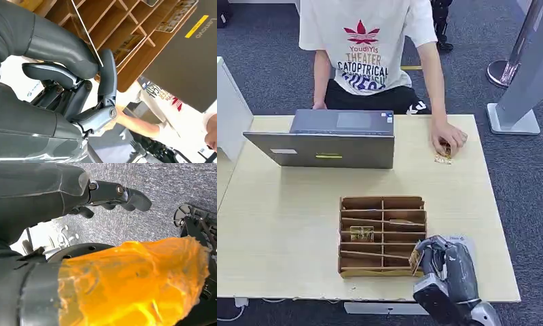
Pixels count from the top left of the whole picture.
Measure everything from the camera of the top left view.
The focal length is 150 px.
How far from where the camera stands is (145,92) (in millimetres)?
907

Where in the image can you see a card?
[83, 32]

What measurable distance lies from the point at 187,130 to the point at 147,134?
21.7cm

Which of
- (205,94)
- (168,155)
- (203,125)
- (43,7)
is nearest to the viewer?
(43,7)

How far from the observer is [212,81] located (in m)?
0.29

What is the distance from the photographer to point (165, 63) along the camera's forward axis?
37.3cm

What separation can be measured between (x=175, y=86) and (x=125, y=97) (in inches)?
11.68

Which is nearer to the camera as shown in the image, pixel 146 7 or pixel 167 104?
pixel 146 7

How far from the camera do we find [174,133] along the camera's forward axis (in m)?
0.78

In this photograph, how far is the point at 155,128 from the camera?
0.76 m

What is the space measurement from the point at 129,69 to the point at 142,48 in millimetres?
43

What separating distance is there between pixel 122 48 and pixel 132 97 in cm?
46.9

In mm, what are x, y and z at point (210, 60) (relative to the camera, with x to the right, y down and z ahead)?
(212, -44, 311)

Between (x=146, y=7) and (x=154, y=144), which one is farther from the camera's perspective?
(x=154, y=144)

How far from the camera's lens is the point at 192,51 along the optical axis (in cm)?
34.7

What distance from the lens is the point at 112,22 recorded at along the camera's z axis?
0.676ft

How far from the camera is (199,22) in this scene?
0.38 m

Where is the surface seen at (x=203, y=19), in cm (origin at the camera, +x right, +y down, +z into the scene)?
(23.7, -15.6, 37.4)
